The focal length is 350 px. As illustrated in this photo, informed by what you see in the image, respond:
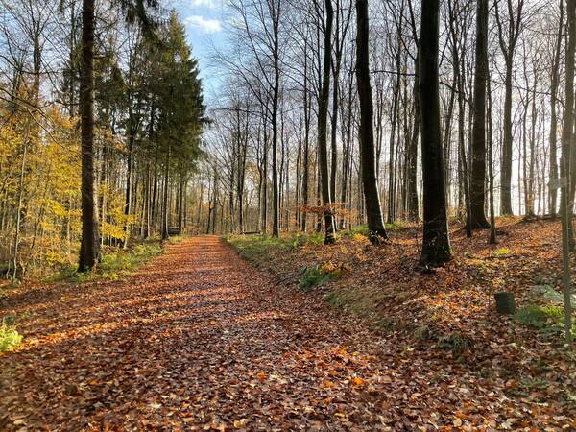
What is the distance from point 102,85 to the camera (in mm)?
10633

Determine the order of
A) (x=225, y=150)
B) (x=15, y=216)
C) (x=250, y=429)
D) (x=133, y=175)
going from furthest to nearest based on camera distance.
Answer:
(x=225, y=150) → (x=133, y=175) → (x=15, y=216) → (x=250, y=429)

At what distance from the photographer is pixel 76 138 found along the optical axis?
425 inches

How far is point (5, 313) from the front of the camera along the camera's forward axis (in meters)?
7.24

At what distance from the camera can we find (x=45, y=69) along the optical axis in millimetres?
6418

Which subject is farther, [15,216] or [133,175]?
[133,175]

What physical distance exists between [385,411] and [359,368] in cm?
106

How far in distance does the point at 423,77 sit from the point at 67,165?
12.3m

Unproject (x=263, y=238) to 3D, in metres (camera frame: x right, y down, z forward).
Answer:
(-1.51, 1.39, 21.36)

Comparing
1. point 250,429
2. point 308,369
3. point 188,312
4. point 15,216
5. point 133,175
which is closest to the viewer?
point 250,429

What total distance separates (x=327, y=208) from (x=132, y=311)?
7.49 meters

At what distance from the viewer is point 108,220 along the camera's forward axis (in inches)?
817

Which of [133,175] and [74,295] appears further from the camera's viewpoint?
[133,175]

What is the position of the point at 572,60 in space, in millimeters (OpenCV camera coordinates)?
(6809, -3709, 8281)

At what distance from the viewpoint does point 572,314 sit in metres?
4.83

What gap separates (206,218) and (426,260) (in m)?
62.2

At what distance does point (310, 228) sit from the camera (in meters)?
26.0

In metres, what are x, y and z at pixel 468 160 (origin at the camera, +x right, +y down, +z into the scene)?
(7.33, -2.23, 14.02)

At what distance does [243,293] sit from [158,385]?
16.9ft

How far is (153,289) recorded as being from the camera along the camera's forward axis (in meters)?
9.64

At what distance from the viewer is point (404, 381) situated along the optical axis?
4.29m

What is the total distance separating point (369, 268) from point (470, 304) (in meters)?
3.44
